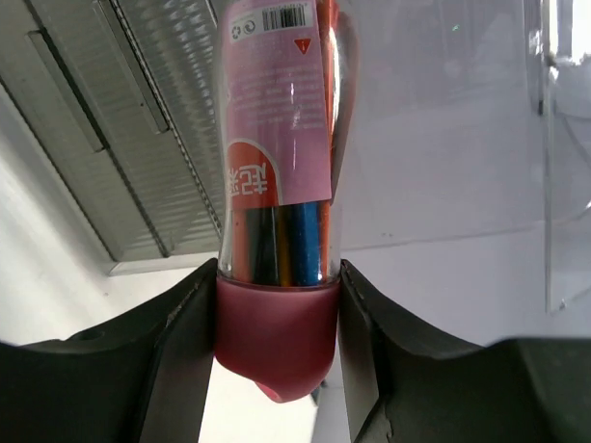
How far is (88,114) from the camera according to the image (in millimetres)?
222

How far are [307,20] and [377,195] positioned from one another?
35.8cm

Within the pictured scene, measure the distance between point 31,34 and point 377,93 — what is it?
0.913 ft

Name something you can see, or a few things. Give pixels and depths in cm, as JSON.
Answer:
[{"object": "pink pen tube", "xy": [276, 143], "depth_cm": 10.7}, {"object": "drawer cabinet", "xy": [130, 114], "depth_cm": 21.4}]

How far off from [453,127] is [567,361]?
1.278 ft

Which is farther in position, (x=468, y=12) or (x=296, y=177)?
(x=468, y=12)

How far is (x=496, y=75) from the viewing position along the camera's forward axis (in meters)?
0.344

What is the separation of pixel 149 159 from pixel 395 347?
0.664 feet

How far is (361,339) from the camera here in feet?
0.301

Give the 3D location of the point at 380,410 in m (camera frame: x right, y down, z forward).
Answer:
(0.017, 0.037, 0.073)

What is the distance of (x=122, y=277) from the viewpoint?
30.1cm

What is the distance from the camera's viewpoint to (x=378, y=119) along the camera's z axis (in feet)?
1.262

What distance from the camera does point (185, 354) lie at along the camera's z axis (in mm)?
97

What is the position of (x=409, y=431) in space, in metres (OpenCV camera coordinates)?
(0.019, 0.036, 0.063)

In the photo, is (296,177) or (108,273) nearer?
(296,177)

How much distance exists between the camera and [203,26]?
0.178m

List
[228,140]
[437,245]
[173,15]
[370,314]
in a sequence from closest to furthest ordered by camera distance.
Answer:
1. [370,314]
2. [228,140]
3. [173,15]
4. [437,245]

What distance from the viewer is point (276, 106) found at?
10.6cm
